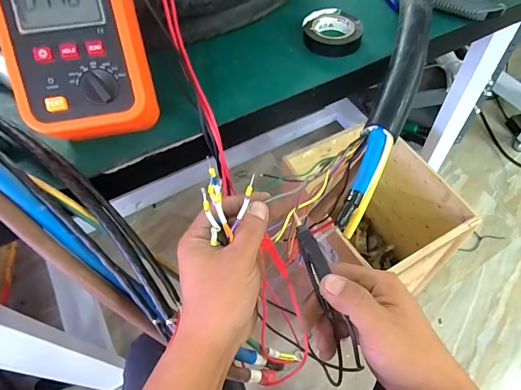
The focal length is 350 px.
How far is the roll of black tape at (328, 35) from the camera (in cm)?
44.1
